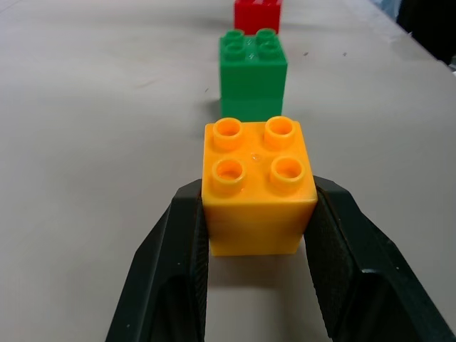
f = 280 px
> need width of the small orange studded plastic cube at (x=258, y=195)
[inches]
Somewhere near 1.2 in.
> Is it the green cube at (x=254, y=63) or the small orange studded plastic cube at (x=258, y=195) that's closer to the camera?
The small orange studded plastic cube is closest.
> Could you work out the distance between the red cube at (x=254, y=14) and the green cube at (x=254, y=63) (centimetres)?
It comes to 9.4 cm.
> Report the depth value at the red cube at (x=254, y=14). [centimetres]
It's about 19.2 cm away.
